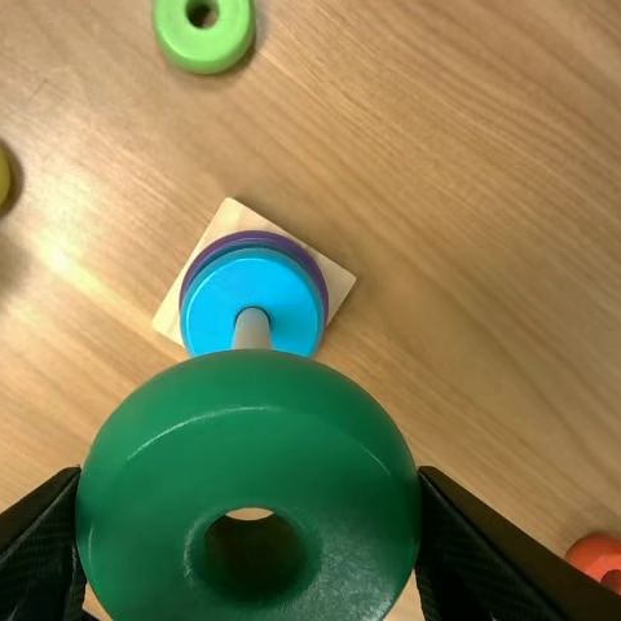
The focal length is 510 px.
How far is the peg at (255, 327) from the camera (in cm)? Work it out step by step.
Actual size ≈ 1.3 cm
Edge pixels: (235, 327), (270, 328)
Apparent size = √((270 - 235)² + (328 - 327)²) = 35 px
Distance from the camera = focal length × actual size / apparent size = 510 × 1.3 / 35 = 18.9 cm
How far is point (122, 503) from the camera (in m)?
0.079
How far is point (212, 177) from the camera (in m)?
0.284
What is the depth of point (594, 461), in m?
0.315
